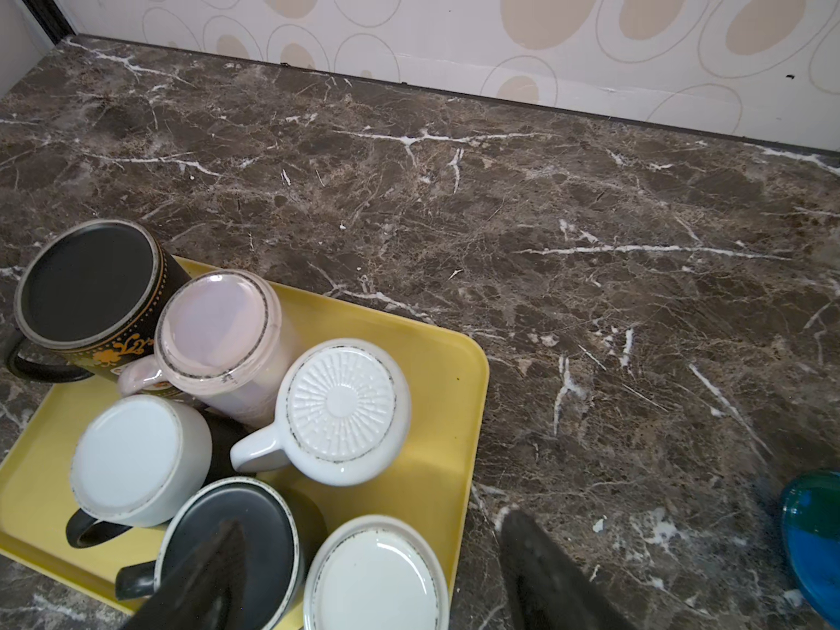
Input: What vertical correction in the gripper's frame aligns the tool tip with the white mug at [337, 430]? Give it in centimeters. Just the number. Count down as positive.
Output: 7.5
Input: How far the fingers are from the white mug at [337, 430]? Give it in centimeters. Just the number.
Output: 14.2
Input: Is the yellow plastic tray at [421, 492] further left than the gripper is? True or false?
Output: False
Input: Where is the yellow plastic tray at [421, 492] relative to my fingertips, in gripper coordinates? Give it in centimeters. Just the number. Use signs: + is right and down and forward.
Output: [4.0, 15.9, 14.5]
